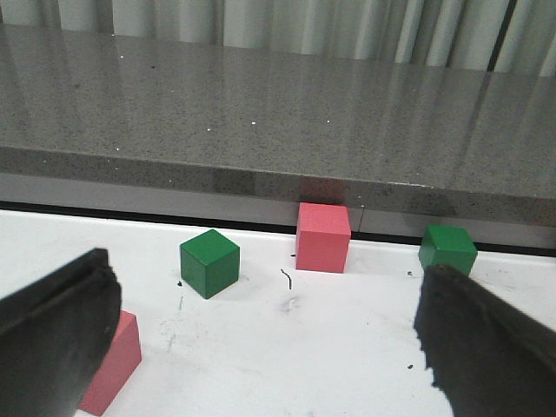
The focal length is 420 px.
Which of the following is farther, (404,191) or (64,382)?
(404,191)

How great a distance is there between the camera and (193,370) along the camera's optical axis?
15.43 inches

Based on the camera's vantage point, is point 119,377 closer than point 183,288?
Yes

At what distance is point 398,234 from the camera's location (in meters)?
0.577

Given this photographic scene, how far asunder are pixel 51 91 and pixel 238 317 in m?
0.507

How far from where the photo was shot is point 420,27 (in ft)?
3.504

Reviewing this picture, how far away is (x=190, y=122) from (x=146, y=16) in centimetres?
55.2

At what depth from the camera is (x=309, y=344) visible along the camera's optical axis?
428 millimetres

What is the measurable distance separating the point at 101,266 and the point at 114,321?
0.016 m

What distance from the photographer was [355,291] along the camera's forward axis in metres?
0.497

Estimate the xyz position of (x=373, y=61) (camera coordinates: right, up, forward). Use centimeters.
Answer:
(23.4, 31.7, 105.9)

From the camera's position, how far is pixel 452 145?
0.648 m

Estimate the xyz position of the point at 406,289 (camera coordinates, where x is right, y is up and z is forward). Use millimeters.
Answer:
(151, -119, 506)

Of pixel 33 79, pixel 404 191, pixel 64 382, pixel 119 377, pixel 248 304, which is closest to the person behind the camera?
pixel 64 382

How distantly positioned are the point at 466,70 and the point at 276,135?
664 millimetres

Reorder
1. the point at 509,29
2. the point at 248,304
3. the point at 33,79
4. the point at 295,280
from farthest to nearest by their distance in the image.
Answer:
1. the point at 509,29
2. the point at 33,79
3. the point at 295,280
4. the point at 248,304

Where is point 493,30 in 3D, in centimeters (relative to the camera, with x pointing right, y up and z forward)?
(51.8, 38.3, 104.0)

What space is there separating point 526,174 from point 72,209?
24.38 inches

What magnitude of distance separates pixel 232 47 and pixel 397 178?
0.672 meters

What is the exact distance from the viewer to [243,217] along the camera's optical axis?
57.6 centimetres

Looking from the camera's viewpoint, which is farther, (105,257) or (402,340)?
(402,340)

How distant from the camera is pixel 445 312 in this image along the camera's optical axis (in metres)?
0.095

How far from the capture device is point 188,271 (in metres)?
0.470
